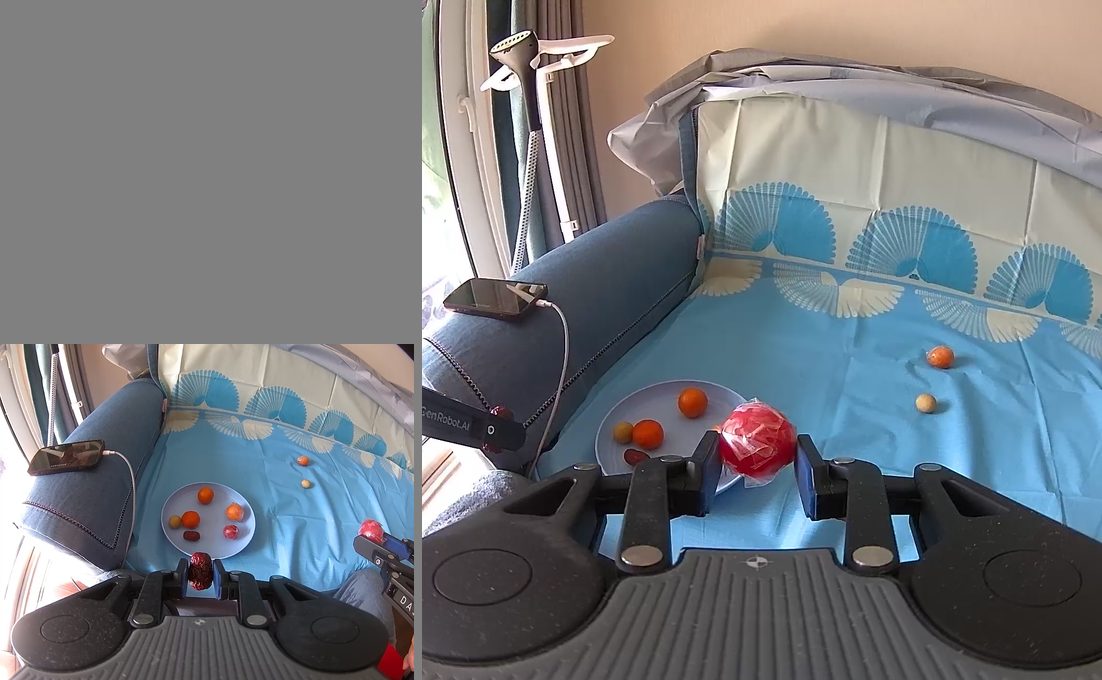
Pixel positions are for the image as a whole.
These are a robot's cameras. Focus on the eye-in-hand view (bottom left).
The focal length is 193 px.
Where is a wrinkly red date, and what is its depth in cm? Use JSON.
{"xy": [200, 574], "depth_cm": 13.9}
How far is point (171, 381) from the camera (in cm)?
58.5
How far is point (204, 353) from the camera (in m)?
0.510
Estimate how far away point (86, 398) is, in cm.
76.4
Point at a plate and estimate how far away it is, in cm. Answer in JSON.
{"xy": [245, 540], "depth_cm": 38.6}
